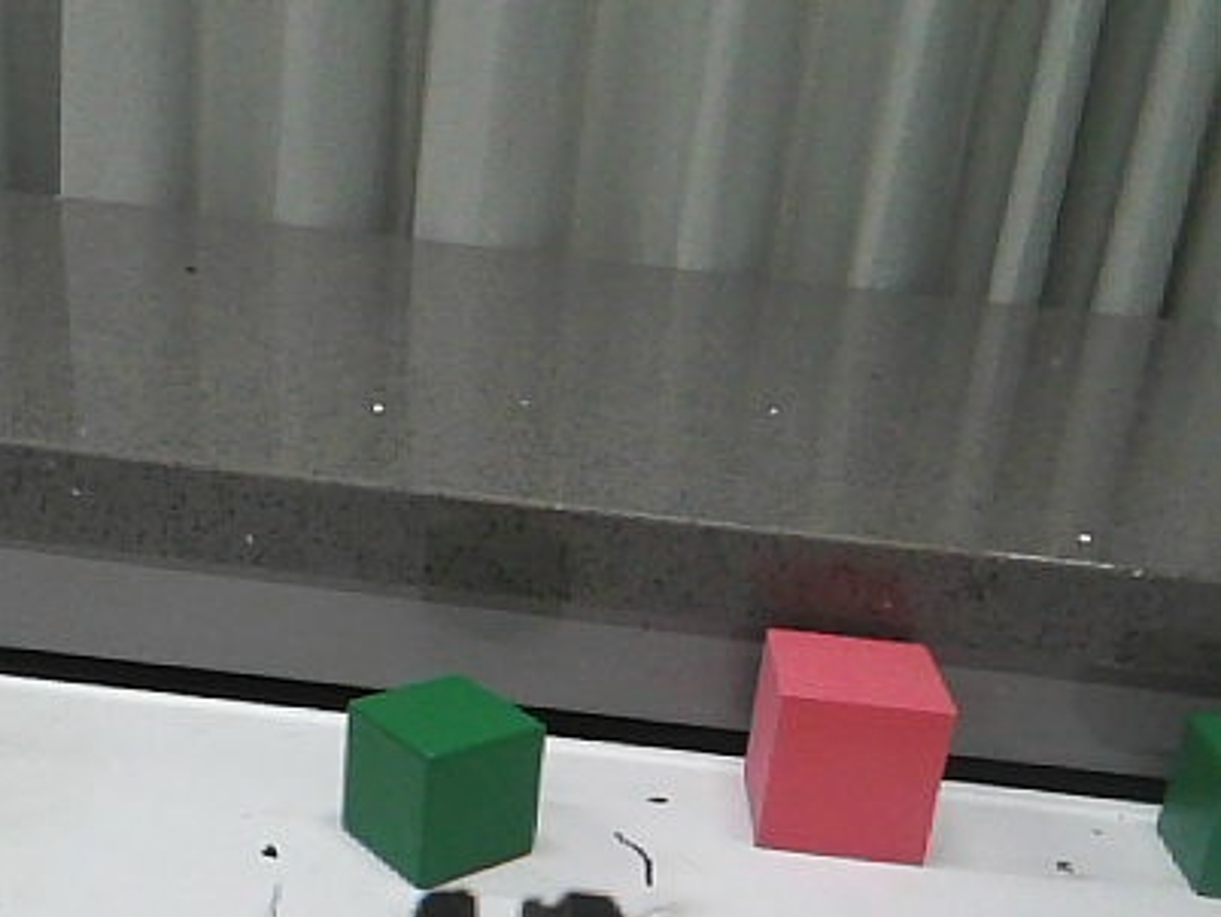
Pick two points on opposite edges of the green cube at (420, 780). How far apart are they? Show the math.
True size ≈ 6.6 cm
Edge pixels: (343, 776), (540, 787)
Size in pixels = √((540 − 343)² + (787 − 776)²) = 197 px
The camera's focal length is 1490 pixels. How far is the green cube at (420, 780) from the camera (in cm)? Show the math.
Depth = focal length × true size ÷ size in pixels = 1490 × 6.6 ÷ 197 = 49.9 cm
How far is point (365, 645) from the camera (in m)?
0.591
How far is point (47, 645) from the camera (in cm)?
60.3
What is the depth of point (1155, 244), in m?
1.127
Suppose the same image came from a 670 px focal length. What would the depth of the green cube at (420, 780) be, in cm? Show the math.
Depth = focal length × true size ÷ size in pixels = 670 × 6.6 ÷ 197 = 22.4 cm
